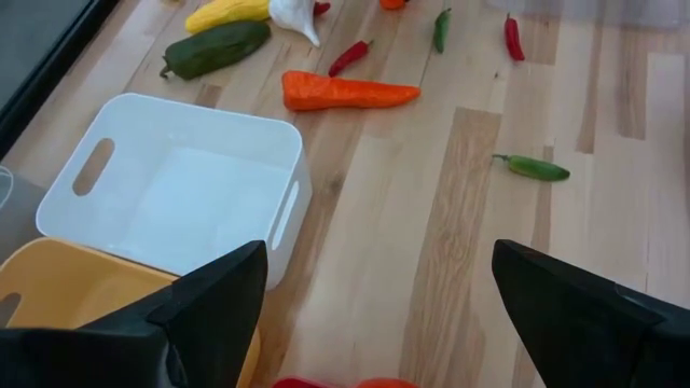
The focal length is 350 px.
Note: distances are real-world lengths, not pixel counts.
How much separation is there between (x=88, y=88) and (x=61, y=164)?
0.350ft

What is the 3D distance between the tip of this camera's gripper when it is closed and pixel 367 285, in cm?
20.6

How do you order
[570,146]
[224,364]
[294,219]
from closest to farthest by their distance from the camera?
[224,364] < [294,219] < [570,146]

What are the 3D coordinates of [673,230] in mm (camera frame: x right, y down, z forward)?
(277, 28, 295)

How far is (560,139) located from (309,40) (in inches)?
11.77

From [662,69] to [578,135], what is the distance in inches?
4.77

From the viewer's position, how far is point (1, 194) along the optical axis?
0.327 meters

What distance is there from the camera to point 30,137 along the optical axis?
41.6 centimetres

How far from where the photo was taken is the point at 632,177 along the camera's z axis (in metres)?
0.316

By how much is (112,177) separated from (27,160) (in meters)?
0.167

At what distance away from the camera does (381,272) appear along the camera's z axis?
310 millimetres

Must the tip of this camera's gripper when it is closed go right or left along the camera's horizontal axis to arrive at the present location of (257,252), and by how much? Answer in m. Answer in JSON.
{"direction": "left", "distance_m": 0.036}

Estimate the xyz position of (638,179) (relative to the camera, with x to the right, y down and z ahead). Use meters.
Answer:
(0.265, -0.017, 0.315)

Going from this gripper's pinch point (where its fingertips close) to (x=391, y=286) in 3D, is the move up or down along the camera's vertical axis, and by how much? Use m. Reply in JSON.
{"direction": "down", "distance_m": 0.058}

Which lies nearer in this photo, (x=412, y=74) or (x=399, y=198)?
(x=399, y=198)

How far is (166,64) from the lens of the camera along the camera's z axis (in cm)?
43.6

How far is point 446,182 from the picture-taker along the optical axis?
335 mm

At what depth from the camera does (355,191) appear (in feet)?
1.124

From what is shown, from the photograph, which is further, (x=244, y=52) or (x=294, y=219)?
(x=244, y=52)

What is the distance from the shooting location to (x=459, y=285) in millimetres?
299

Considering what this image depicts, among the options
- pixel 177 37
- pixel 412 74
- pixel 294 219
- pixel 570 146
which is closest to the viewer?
pixel 294 219

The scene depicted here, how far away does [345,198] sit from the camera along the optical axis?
1.118ft

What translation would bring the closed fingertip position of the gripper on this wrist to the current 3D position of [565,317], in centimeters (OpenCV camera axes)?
(3.7, 0.7, -3.4)

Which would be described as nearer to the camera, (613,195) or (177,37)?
(613,195)

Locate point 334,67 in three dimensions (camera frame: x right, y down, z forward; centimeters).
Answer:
(-1.5, -14.7, 39.4)

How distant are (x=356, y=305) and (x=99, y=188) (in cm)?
25.9

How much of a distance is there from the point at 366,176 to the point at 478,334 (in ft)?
0.564
